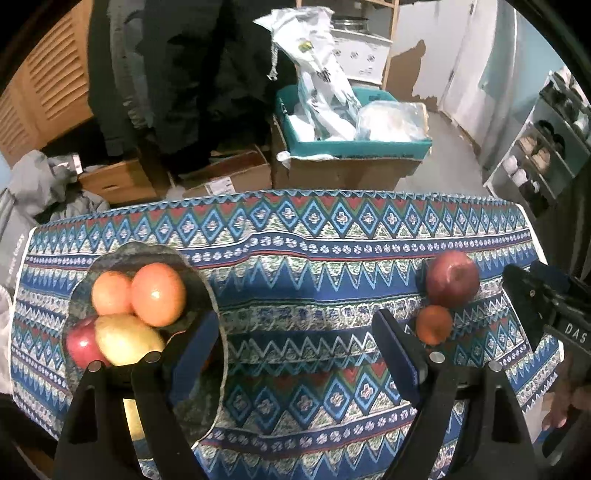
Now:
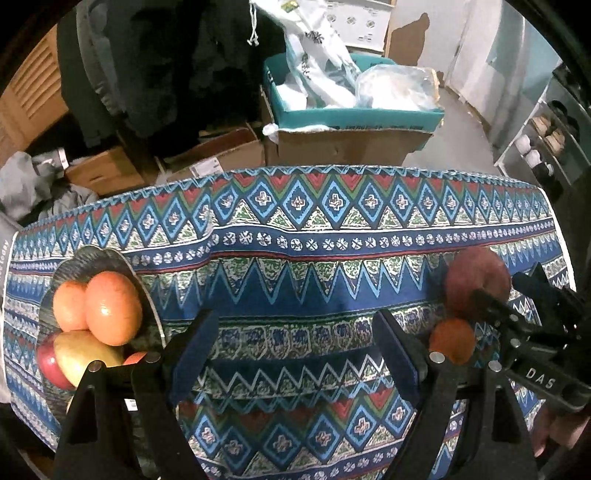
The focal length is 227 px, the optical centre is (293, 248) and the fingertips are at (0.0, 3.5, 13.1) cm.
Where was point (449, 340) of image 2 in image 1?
[432, 323]
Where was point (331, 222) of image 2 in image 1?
[338, 233]
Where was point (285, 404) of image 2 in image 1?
[307, 367]
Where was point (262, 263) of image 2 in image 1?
[290, 259]
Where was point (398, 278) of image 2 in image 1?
[389, 276]
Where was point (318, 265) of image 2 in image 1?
[330, 264]
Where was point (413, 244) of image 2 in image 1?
[401, 251]
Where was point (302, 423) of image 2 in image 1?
[320, 385]
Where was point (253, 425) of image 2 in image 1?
[282, 385]
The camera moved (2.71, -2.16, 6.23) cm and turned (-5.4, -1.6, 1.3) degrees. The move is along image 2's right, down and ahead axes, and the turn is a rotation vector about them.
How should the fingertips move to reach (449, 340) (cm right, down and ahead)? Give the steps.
Match in image 1: (432, 323)
Lens distortion: too large to triangulate
Depth ≈ 14.1 cm
Right of the camera ≈ 12.6 cm
Down from the camera ≈ 7.4 cm
Offset = (right, down, depth) − fingertips = (12.6, 7.4, 14.1) − (0.0, 3.5, 13.1) = (12.6, 3.9, 1.0) cm
Would the fingertips close on that exact spot? no
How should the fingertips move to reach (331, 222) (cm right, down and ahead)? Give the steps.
Match in image 1: (338, 233)
Lens distortion: small
With the camera's turn undone = (338, 233) rotated by (5.4, 1.6, -1.3) degrees = (345, 210)
Disparity in x = 345 − 331 = 14 px
Pixels from centre = 345 − 293 = 52 px
Depth = (focal length × move right − pixels from centre × move ahead) ÷ disparity = (227 × 2.71 − 52 × 6.23) ÷ 14 = (615.17 − 323.96) ÷ 14 = 291.21 ÷ 14 = 20.8 cm
Right of the camera = (x − centre x) × depth ÷ focal length = (331 − 293) × 20.8 ÷ 227 = 3.5 cm
Down from the camera = (y − centre y) × depth ÷ focal length = (222 − 248) × 20.8 ÷ 227 = -2.4 cm
Offset = (right, down, depth) − fingertips = (3.5, -2.4, 20.8) − (0.0, 3.5, 13.1) = (3.5, -5.9, 7.7) cm
Would the fingertips close on that exact spot? no
